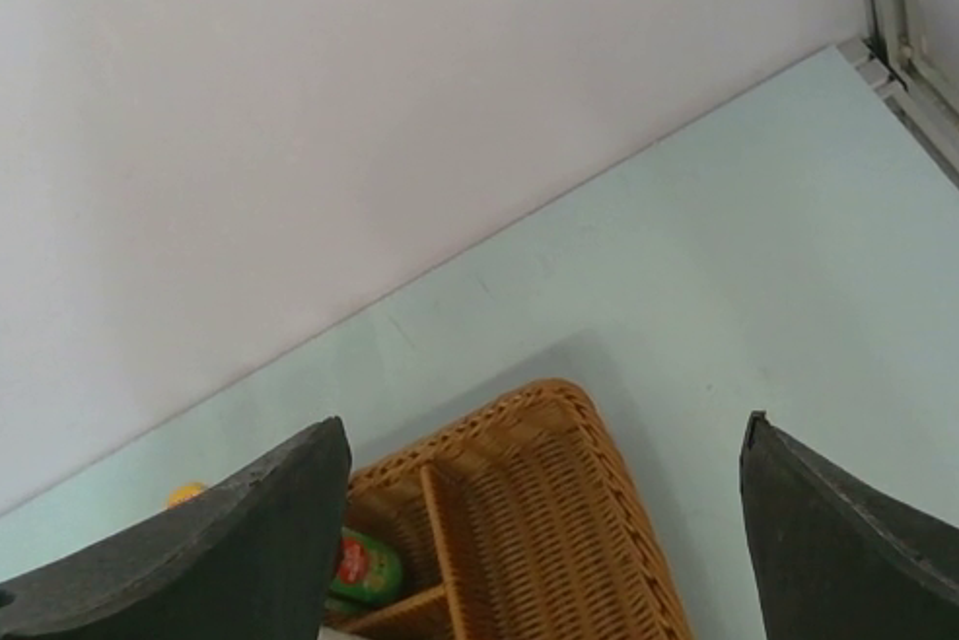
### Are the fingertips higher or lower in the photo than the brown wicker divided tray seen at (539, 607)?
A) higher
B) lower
A

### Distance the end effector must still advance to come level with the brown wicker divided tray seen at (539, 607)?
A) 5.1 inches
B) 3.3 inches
A

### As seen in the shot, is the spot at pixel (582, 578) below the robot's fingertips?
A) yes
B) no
A

